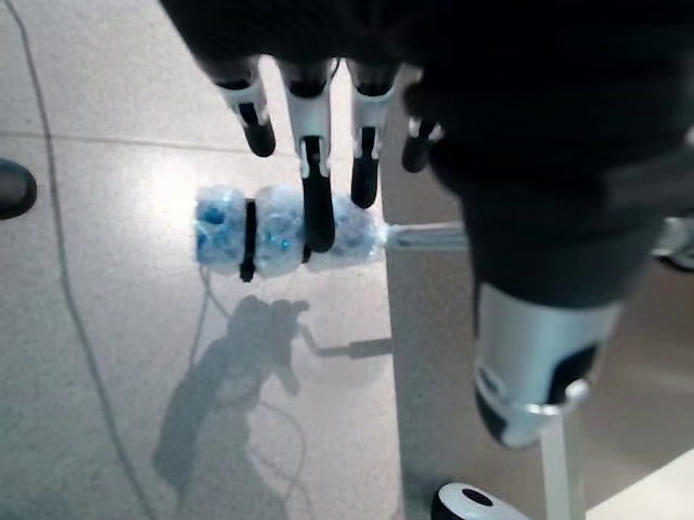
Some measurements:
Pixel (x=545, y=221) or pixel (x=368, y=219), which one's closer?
Pixel (x=545, y=221)
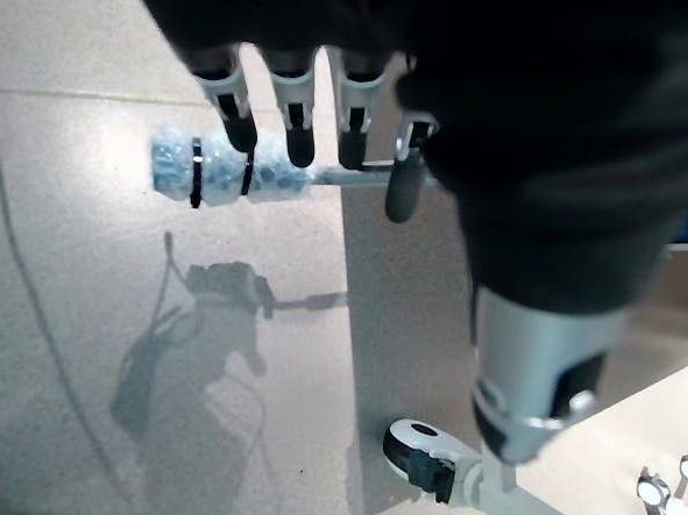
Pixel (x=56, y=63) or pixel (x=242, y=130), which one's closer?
Pixel (x=242, y=130)
